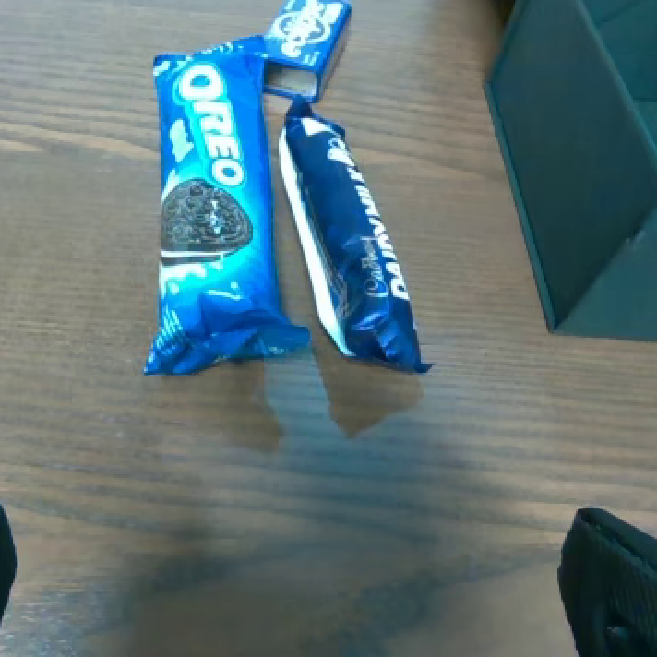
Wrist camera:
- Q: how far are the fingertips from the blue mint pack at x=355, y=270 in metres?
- About 0.150m.
